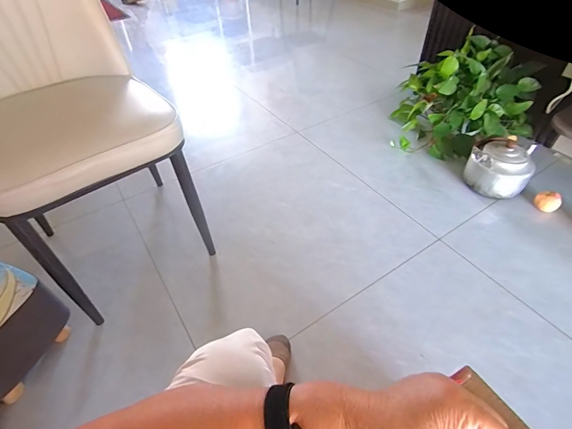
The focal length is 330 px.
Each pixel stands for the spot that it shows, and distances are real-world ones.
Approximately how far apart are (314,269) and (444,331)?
1.247 ft

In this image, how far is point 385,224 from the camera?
1.09 meters

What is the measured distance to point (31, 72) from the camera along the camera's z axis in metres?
0.81

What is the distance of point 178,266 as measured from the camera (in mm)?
994

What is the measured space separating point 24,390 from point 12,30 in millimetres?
835

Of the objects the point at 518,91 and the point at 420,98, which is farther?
the point at 420,98

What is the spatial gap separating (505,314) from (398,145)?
0.76m

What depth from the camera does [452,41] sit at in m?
1.50

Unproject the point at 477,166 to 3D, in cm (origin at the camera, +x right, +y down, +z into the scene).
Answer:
(66.1, -16.6, 115.2)

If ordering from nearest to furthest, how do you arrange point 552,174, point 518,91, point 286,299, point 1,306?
point 1,306, point 286,299, point 518,91, point 552,174

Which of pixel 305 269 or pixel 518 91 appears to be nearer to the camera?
pixel 305 269

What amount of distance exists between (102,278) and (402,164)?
1.12 meters

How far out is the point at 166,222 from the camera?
983 mm

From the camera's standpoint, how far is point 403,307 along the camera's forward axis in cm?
90.9

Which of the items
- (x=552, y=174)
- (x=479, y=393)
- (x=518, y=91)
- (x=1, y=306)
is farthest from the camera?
(x=552, y=174)

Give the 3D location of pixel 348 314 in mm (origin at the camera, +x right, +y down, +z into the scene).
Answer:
(177, 282, 942)

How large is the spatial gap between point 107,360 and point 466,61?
5.330 feet

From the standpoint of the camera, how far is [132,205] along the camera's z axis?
0.94 meters

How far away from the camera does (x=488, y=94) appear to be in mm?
1288

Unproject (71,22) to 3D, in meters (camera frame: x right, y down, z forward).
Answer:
(-0.522, -0.467, 0.813)

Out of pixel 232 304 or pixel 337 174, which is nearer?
pixel 232 304

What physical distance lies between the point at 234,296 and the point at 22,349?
1.645ft

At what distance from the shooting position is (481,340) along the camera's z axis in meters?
0.83
